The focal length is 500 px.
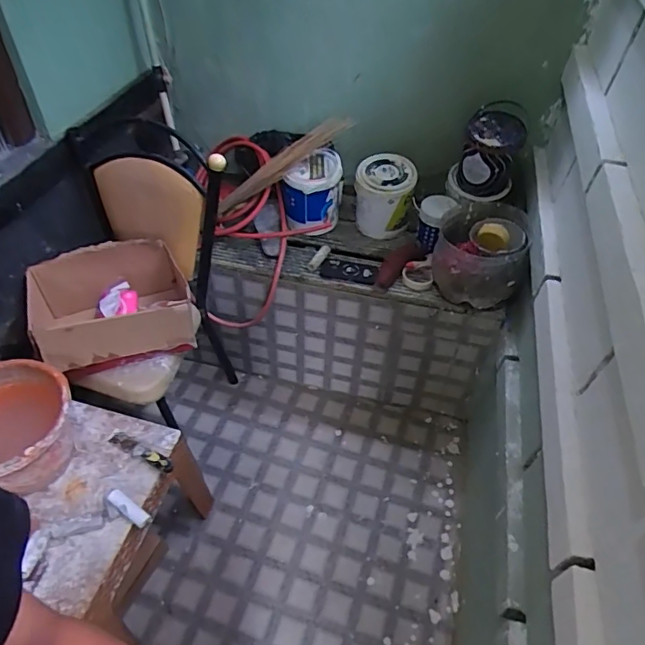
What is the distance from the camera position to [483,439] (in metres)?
1.648

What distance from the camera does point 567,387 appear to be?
920 mm

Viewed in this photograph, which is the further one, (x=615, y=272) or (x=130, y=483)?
(x=130, y=483)

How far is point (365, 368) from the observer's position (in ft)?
5.498

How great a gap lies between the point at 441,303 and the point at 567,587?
2.637 feet

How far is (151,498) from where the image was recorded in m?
1.106

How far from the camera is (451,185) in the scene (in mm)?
1431

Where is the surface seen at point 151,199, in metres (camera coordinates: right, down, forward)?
(-0.423, -0.305, 1.246)

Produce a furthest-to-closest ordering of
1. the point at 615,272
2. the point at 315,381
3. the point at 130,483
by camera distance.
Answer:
the point at 315,381
the point at 130,483
the point at 615,272

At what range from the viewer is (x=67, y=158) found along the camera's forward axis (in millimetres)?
1140

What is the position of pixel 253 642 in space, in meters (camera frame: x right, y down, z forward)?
(-0.178, 0.832, 1.308)

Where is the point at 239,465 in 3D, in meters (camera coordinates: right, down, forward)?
(-0.266, 0.457, 1.613)

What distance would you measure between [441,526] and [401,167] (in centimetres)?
107.6

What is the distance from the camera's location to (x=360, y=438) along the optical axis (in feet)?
5.577

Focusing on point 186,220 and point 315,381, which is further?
point 315,381

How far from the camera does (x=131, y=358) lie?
1.212m

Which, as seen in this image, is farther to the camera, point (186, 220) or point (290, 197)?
point (290, 197)

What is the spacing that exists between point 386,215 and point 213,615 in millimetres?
1205

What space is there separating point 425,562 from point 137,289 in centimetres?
112.4

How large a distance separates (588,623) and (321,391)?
46.69 inches

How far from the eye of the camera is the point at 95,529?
1030mm

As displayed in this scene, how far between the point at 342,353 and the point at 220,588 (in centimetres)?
76.2

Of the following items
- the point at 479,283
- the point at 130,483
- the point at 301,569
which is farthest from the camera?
the point at 301,569
